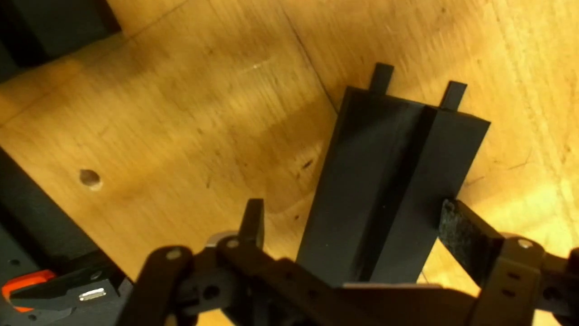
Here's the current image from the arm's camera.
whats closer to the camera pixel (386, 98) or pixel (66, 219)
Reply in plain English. Going with pixel (386, 98).
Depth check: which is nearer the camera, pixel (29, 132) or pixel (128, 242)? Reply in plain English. Pixel (29, 132) is nearer.
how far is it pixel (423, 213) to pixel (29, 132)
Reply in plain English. Close to 18.7cm.
